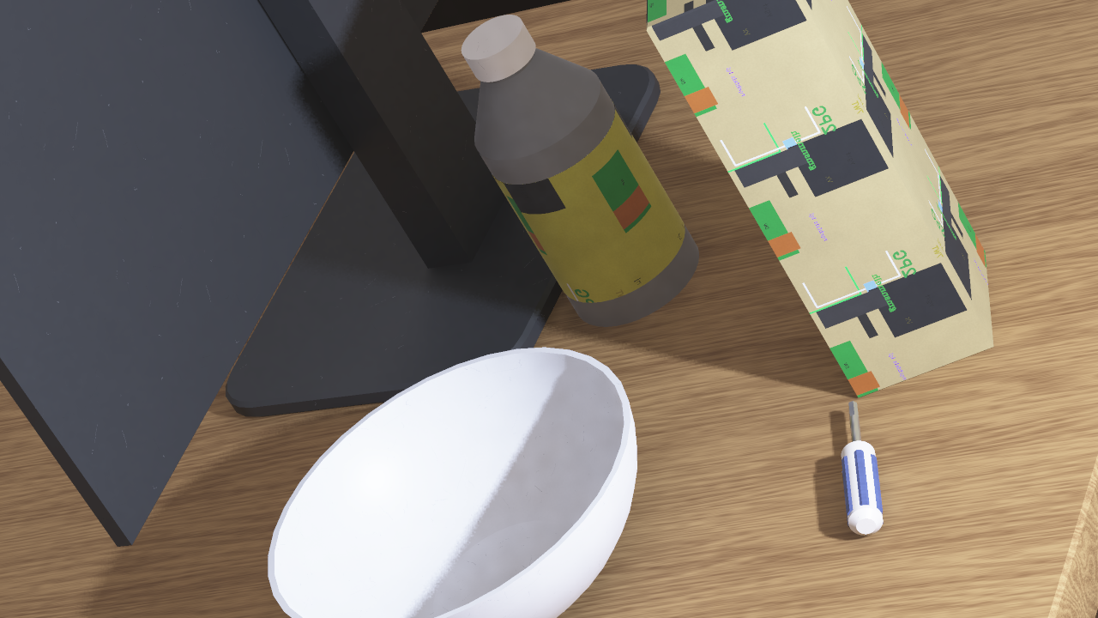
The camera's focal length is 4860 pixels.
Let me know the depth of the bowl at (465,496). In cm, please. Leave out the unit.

211

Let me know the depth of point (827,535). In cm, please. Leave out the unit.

199

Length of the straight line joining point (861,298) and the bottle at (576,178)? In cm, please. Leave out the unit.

17

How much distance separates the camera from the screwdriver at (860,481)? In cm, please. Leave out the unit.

198

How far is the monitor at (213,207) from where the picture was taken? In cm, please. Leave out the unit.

214

